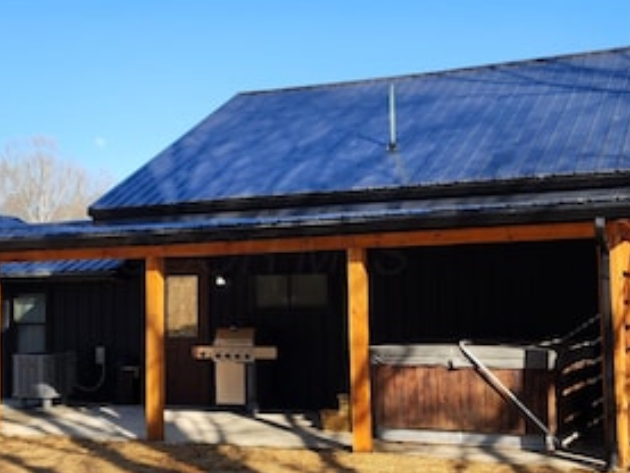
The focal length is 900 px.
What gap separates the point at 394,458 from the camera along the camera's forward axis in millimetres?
9184

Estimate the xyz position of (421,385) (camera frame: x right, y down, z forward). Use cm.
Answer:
(115, 161, 976)

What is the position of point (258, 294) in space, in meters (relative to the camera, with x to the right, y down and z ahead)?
(-0.87, 0.88, 13.61)

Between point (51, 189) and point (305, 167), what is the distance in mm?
56100

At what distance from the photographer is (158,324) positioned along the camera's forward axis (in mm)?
10409

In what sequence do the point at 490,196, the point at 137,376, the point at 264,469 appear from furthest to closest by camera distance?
1. the point at 137,376
2. the point at 490,196
3. the point at 264,469

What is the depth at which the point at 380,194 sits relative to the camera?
12.7m

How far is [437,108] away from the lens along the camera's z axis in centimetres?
1560

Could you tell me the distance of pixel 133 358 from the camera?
14643 mm

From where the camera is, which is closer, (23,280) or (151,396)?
(151,396)

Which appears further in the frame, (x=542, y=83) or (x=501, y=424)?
(x=542, y=83)

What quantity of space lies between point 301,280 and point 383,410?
3.81 meters

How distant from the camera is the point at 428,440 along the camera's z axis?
9.68 m

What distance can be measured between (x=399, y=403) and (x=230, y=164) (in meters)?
6.47

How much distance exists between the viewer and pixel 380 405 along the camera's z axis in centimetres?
990

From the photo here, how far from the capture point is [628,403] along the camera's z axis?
890 centimetres

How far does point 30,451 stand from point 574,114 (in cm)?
907

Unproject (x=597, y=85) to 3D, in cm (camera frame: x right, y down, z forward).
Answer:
(453, -243, 1480)

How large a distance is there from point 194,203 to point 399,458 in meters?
5.97

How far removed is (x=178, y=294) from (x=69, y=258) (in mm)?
3303

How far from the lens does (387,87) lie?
17.4 m

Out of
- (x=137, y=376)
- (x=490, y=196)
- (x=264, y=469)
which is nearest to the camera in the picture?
(x=264, y=469)
